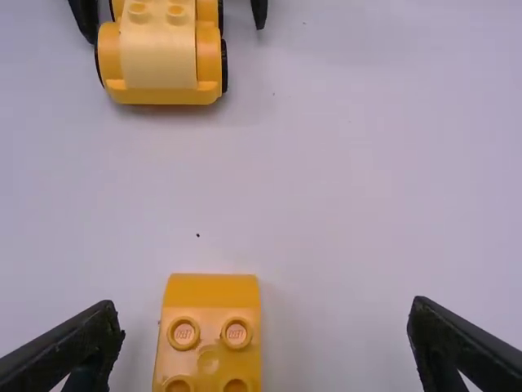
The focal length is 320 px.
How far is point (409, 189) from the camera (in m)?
0.160
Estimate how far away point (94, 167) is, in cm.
14.6
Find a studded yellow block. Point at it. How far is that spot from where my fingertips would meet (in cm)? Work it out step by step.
Where the fingertips would meet: pixel (264, 317), depth ≈ 9.5 cm
Studded yellow block: pixel (209, 340), depth ≈ 9.4 cm
Ahead = object depth − fingertip depth = 9.4 − 9.5 = -0.1 cm
Right of the fingertips ≈ -1.6 cm
Down from the fingertips ≈ 0.7 cm
Total distance = √(ahead² + right² + down²) = √((-0.1)² + (-1.6)² + 0.7²) = 1.7 cm
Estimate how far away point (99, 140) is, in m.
0.153
